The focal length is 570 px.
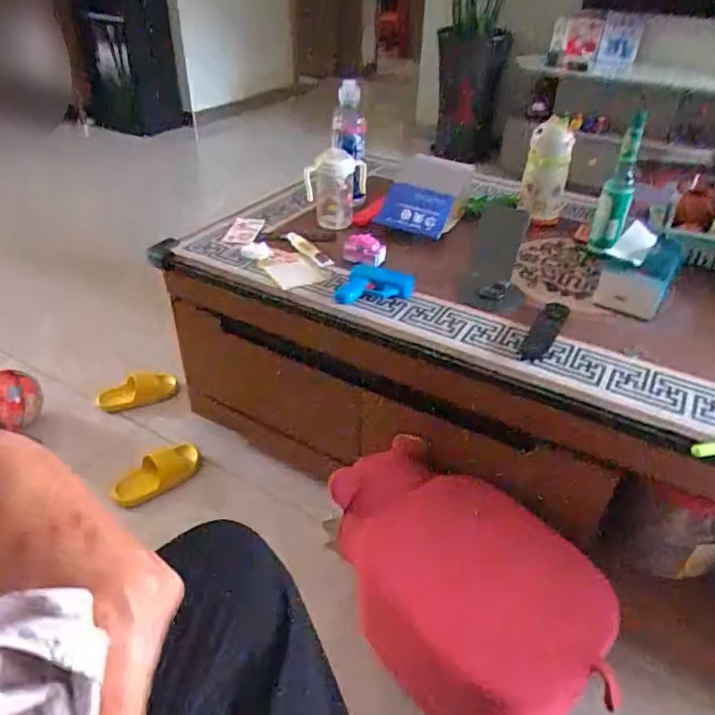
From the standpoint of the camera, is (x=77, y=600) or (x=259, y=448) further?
(x=259, y=448)

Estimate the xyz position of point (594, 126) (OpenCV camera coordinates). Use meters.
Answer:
(1.019, -0.997, 2.435)

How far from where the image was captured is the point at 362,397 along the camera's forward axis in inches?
35.93

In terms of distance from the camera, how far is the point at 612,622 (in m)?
0.685

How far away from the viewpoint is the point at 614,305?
0.864 metres

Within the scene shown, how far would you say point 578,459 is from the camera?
747mm

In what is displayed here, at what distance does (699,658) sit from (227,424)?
84.9 centimetres

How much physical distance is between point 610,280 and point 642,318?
7.5 cm

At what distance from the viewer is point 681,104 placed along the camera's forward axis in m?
2.180

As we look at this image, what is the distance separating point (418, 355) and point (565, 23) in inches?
89.56

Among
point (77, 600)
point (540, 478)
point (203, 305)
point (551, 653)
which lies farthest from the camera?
point (203, 305)

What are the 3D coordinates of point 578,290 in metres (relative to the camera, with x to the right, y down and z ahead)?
(0.366, -0.112, 0.938)

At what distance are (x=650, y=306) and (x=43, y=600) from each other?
85.3 cm

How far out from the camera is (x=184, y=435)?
3.854 feet

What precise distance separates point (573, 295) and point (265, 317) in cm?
50.0

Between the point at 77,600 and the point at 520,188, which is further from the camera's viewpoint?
the point at 520,188

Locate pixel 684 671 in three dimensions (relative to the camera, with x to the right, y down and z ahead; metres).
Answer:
(0.458, 0.440, 0.793)

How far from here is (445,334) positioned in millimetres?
806

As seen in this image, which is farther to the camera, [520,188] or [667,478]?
[520,188]

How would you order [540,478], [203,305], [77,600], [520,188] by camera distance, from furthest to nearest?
[520,188] → [203,305] → [540,478] → [77,600]

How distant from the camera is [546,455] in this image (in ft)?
2.503

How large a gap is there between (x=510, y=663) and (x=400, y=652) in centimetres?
15.0

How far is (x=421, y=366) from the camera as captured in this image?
2.664 ft
